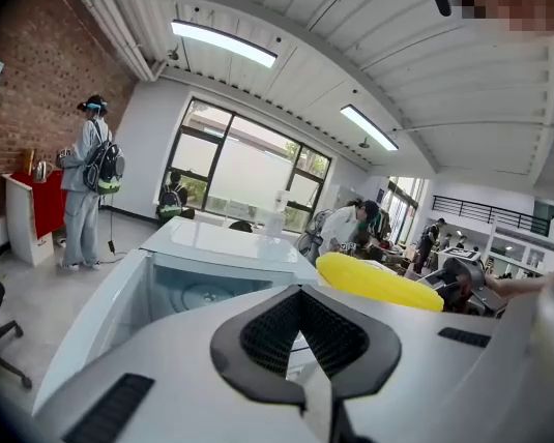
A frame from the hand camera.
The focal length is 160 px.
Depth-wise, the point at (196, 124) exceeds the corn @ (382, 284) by 2.60 meters.
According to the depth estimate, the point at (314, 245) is 1.69 meters from the camera.
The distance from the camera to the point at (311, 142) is 3.26 meters.
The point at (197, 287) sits 0.51 meters from the camera.
